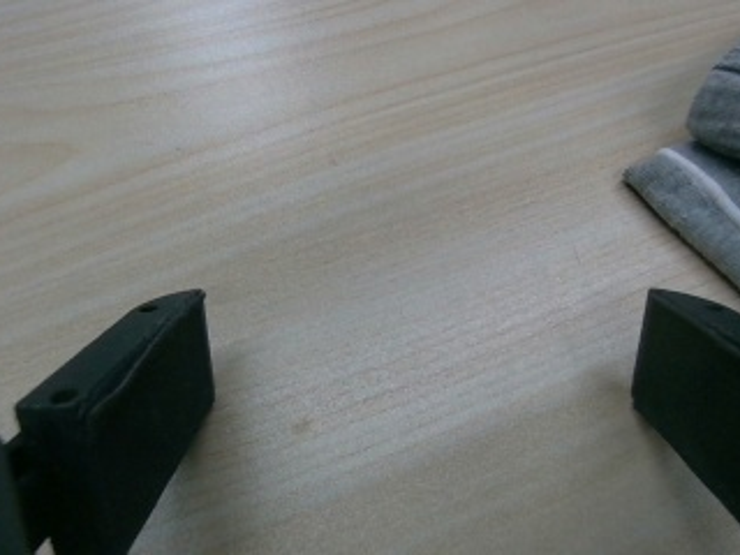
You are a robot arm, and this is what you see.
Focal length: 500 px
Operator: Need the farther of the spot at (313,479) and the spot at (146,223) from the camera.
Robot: the spot at (146,223)
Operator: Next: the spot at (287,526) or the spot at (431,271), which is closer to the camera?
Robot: The spot at (287,526) sits closer.
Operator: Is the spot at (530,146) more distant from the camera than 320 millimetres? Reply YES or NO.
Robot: NO
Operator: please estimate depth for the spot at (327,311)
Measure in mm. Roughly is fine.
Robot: I'd estimate 109 millimetres.
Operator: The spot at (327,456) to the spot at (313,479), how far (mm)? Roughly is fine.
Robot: About 5 millimetres, straight-line.
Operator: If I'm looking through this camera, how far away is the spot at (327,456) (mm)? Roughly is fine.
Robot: Looks like 95 millimetres.
